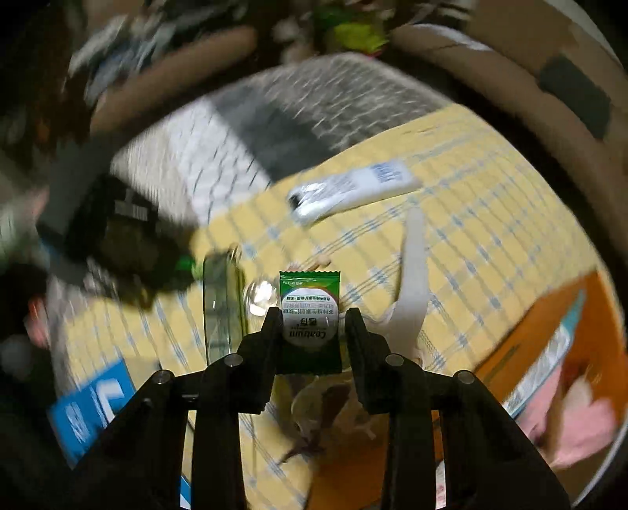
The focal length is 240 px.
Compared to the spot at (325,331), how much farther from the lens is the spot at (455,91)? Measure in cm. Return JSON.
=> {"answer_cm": 49.6}
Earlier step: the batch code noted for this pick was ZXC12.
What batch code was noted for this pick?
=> The batch code noted was ZXC12.
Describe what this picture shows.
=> A black two-fingered gripper holds a small green packet above a cluttered surface covered with a yellow checked cloth, with a white tube, a glass bottle-like object and an orange box around it.
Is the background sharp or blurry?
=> Fairly blurry
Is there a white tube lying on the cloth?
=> Yes, there is.
